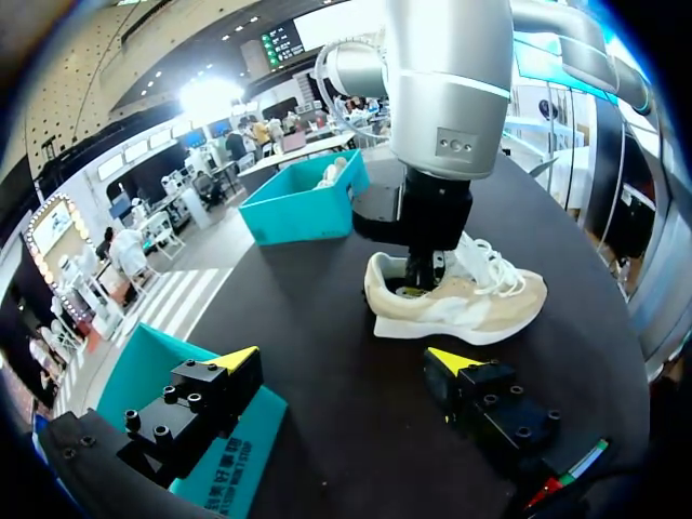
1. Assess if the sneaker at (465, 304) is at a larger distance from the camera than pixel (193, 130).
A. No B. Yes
A
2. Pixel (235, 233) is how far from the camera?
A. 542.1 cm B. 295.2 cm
B
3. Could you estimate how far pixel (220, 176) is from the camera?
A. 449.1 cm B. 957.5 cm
A
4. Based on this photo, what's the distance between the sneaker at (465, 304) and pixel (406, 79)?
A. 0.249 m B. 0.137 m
A
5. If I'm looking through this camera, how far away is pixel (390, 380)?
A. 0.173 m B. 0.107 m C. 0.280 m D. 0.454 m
C
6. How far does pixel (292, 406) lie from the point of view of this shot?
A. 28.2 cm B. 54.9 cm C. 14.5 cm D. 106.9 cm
A
